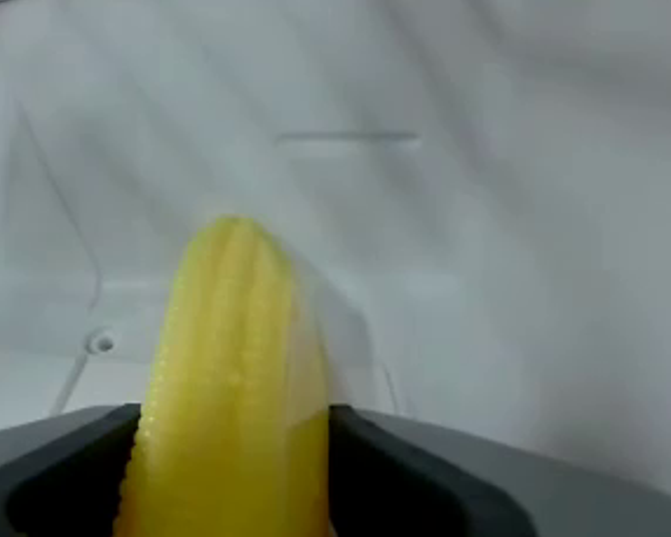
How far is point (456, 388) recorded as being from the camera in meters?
0.132

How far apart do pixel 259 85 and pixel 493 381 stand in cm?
13.6

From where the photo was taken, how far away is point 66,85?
100mm

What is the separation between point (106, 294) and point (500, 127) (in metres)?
0.186

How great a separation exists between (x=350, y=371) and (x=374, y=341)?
17 mm

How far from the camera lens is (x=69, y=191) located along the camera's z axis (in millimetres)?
124

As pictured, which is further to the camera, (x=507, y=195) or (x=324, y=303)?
(x=324, y=303)

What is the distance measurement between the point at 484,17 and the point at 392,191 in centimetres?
7.2

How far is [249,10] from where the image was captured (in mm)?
99

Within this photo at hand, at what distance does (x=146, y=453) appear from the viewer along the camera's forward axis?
85mm

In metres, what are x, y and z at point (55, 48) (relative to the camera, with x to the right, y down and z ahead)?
(-0.102, -0.085, 0.091)

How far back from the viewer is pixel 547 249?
0.137 meters

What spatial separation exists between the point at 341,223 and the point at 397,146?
1.50 inches

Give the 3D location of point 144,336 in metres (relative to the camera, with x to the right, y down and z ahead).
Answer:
(-0.080, 0.031, 0.136)

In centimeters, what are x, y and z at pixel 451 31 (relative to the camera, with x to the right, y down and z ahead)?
(4.4, -8.0, 11.0)

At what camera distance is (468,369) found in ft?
0.445

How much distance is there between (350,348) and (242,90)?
0.359 feet

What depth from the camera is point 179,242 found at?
144mm

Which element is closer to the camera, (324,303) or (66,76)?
(66,76)

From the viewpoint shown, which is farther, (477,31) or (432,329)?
(432,329)

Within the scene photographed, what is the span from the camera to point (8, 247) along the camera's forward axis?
0.434 feet
